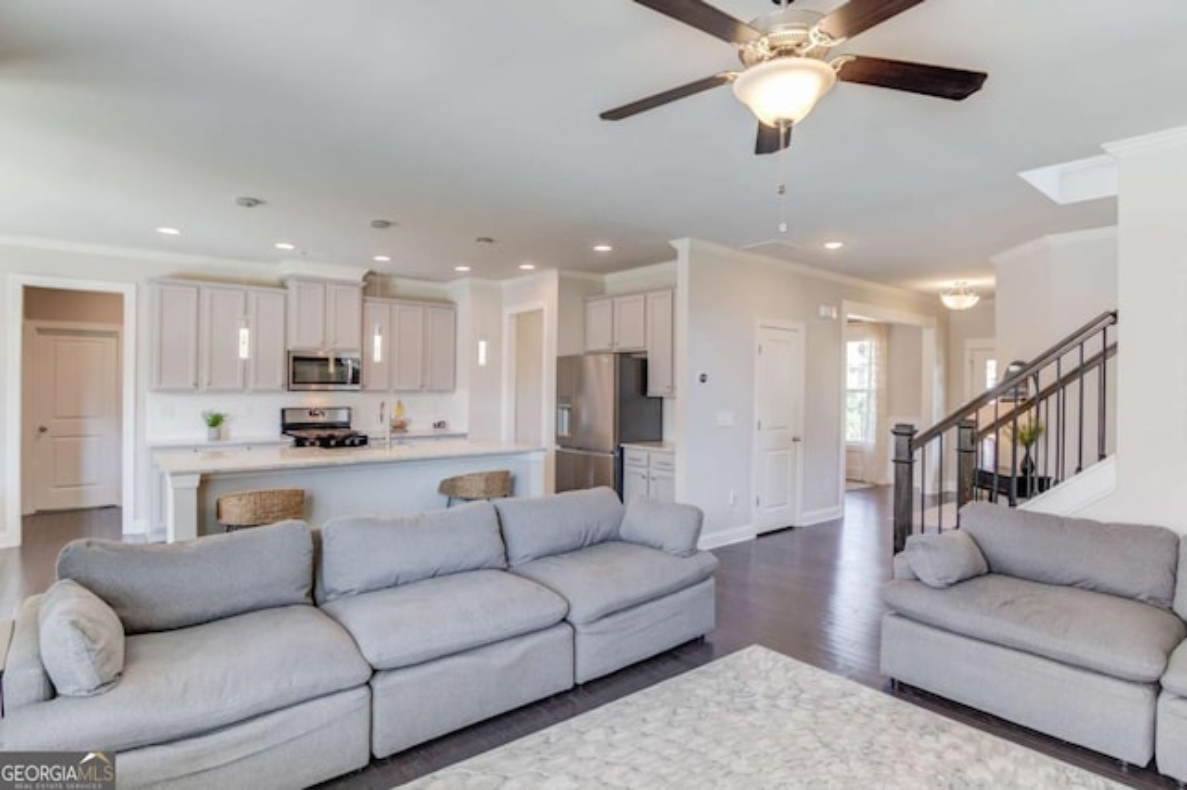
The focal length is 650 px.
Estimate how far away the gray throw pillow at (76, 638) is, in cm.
194.6
